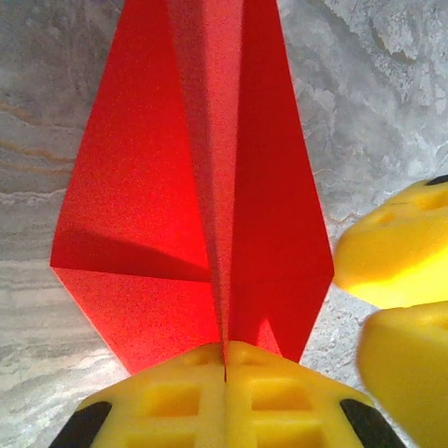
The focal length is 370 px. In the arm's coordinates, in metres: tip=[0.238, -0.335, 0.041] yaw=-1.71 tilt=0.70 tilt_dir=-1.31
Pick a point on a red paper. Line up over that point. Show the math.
Red paper: at (190, 243)
Where the gripper would land: (178, 330)
Error right in the picture: about 0.004 m
Error up in the picture: about 0.026 m
Picture right, in the arm's axes = (cos(yaw), sin(yaw)) = (cos(-1.71), sin(-1.71)) = (-0.139, -0.990)
Picture up, in the arm's axes = (-sin(yaw), cos(yaw)) = (0.990, -0.139)
Move = error right * picture right + error up * picture up = 0.004 * (-0.139, -0.990) + 0.026 * (0.990, -0.139) = (0.025, -0.008) m
Target = tip + move = (0.238, -0.335) + (0.025, -0.008) = (0.263, -0.343) m
Length of the move = sqrt(0.025^2 + (-0.008)^2) = 0.026 m
Lined up already (within 0.02 m)? 0.026 >= 0.02, so no
